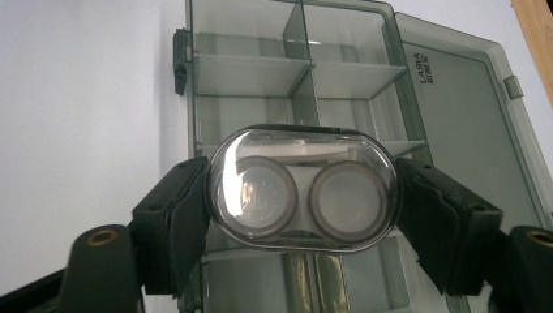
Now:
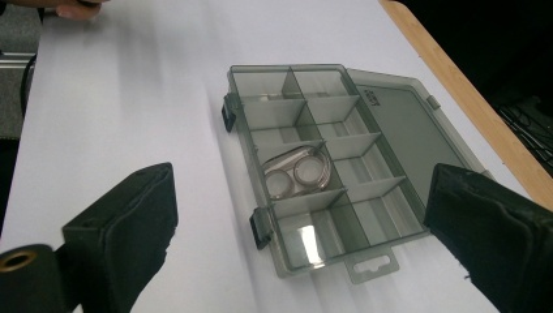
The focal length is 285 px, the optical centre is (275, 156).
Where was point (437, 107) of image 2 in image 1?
[517, 97]
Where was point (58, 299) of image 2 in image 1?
on the gripper
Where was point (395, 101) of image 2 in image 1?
[457, 77]
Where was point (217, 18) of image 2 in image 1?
out of view
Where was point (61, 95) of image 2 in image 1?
out of view
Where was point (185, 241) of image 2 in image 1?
hidden
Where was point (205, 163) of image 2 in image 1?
[130, 144]
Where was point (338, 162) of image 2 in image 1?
hidden
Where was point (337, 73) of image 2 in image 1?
[378, 17]
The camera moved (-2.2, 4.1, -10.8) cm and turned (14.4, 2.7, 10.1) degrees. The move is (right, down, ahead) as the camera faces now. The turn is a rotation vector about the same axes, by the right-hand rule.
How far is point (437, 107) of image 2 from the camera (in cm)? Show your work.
Same point in image 1: (517, 97)
Lens distortion: small
Without the rotation = (517, 97) rotated by (-14.4, -2.7, -10.1) degrees = (480, 133)
Parallax in x = 480 - 437 = 43 px
Pixels from centre = 480 - 275 = 205 px
Depth = (focal length · move right - pixels from centre · move ahead) / parallax = (285 · (-2.2) - 205 · (-10.8)) / 43 = (-627 - (-2214)) / 43 = 1587 / 43 = 36.9 cm
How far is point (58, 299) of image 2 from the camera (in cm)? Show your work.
Same point in image 1: it moves with the camera, so can't triangulate
Estimated depth ≈ 5.2 cm
